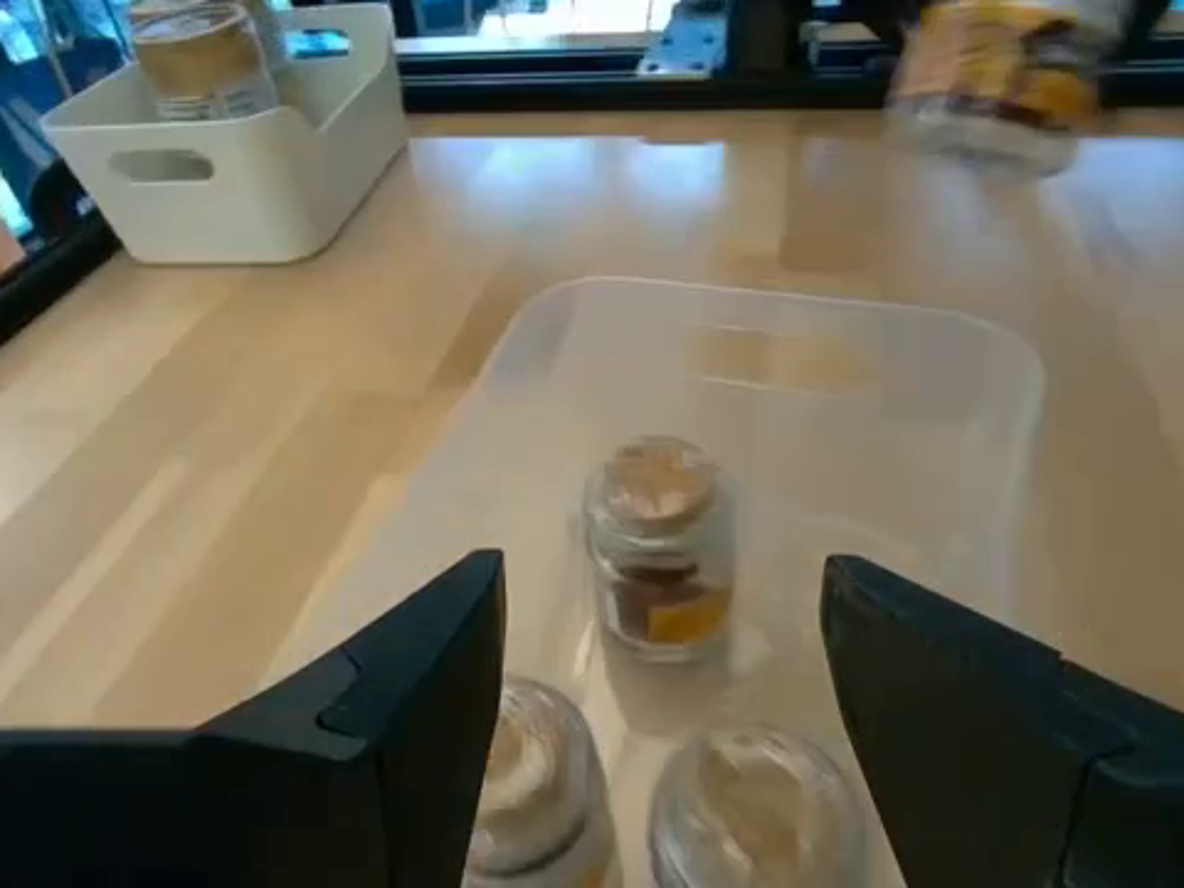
narrower than 5.8 centimeters, the jar @ (654, 514)? Reply YES or NO.
=> YES
How far back from the lens is the jar @ (654, 514)? Report lengths in centimetres. Roughly is fine.
=> 20 centimeters
